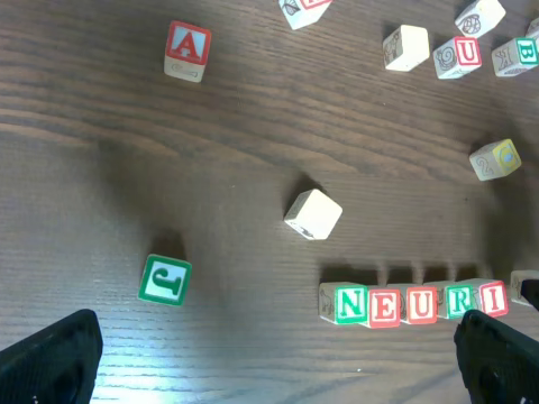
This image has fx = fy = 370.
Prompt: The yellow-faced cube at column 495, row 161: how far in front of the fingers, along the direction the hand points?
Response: 0.27 metres

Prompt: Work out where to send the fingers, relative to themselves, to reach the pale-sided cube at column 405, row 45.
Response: right by 0.12 metres; up by 0.06 metres; forward by 0.29 metres

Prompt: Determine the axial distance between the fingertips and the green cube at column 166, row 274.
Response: 0.13 metres

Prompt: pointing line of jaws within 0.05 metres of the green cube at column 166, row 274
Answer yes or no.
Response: no

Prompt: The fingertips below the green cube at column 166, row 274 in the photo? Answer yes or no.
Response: yes

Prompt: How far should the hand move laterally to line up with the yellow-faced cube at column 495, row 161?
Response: right by 0.22 metres

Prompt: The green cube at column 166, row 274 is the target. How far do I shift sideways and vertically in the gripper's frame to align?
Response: left by 0.07 metres; down by 0.08 metres

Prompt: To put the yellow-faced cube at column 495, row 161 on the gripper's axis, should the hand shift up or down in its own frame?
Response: down

